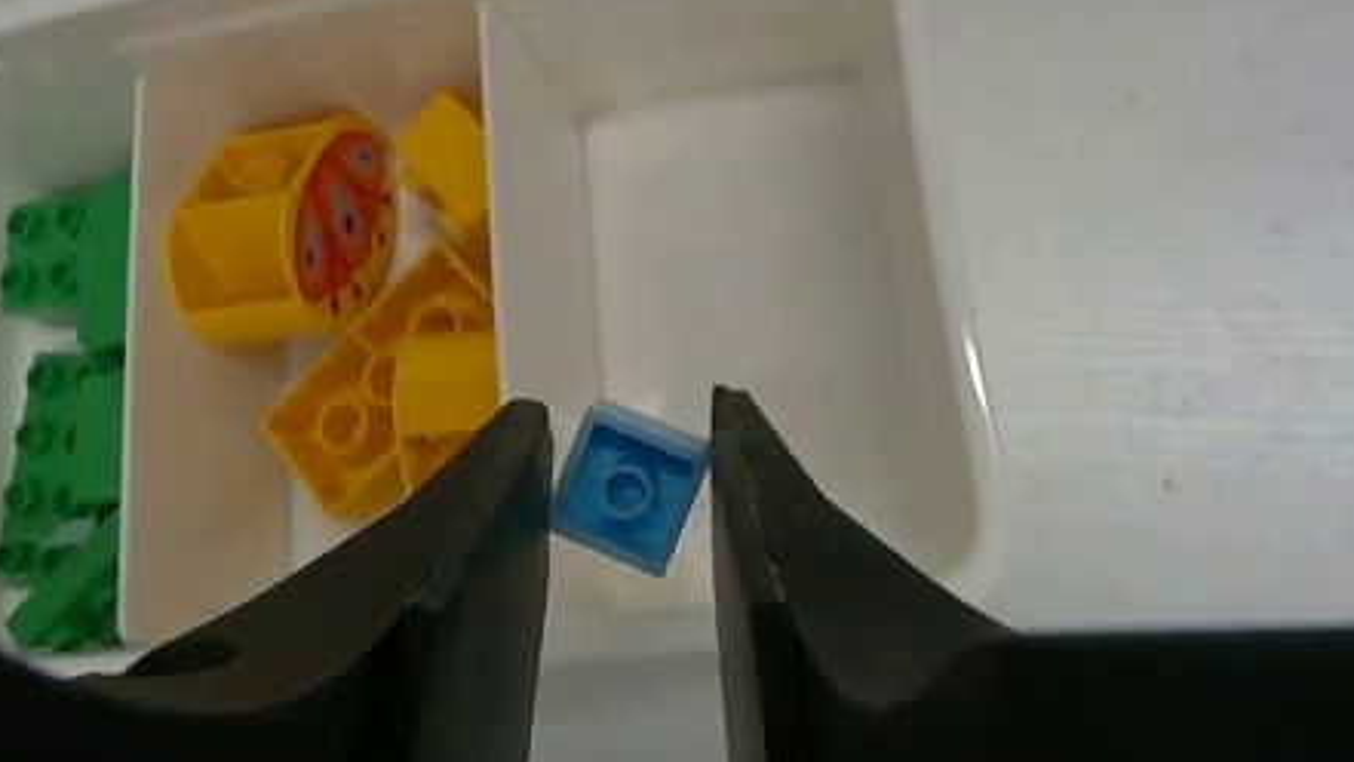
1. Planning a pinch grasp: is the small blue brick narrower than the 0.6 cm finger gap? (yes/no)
No.
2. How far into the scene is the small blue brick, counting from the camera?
14.6 cm.
